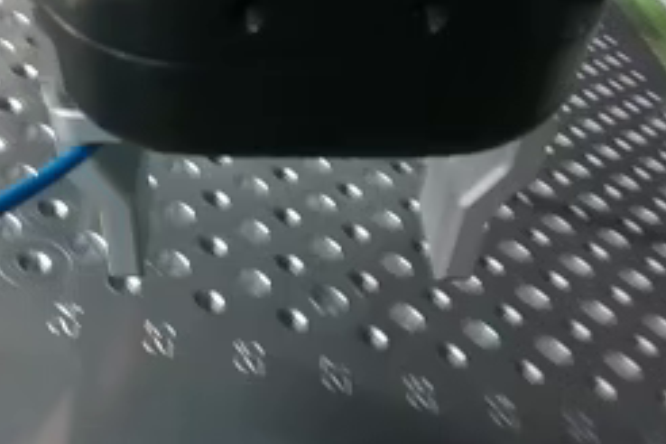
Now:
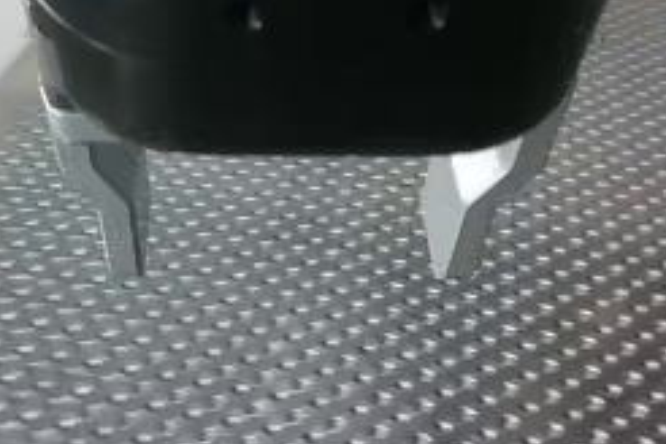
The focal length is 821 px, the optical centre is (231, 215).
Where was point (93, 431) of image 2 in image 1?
out of view
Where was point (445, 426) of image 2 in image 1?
out of view
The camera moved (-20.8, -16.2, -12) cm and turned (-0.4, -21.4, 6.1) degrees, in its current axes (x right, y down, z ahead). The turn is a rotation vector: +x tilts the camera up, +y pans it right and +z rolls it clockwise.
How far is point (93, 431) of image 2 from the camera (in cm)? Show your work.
Match in image 1: out of view, so can't triangulate
Estimated depth ≈ 40.1 cm
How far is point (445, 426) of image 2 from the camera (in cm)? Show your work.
Match in image 1: out of view, so can't triangulate
Estimated depth ≈ 39.9 cm
